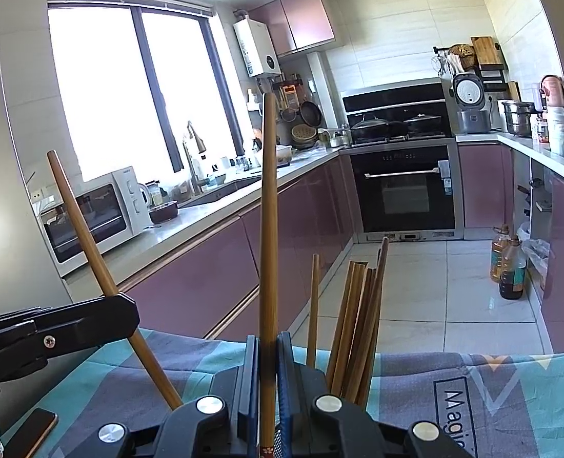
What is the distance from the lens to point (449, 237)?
2097 mm

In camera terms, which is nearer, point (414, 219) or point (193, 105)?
point (193, 105)

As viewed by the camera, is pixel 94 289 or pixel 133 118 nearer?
pixel 94 289

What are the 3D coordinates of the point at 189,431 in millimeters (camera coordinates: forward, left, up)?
(59, 21, -46)

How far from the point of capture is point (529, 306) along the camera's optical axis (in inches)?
47.58

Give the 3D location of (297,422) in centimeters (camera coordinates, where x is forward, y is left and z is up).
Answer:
(6.8, -0.4, -4.8)

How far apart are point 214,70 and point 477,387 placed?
2.48m

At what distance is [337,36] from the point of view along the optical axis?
2.25 m

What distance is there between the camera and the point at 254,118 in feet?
7.45

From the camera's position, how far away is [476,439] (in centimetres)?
19.7

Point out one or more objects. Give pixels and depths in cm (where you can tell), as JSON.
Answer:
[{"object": "slanted chopstick", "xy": [94, 260]}, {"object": "phone", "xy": [28, 438], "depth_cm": 27.0}]

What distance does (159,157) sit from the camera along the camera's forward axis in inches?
65.78

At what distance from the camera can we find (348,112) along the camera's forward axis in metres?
2.51

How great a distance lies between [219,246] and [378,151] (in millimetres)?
1532

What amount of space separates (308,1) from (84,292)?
2.62 metres

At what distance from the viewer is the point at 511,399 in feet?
0.72

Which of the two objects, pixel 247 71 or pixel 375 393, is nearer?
pixel 375 393

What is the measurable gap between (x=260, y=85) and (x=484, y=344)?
2.34m
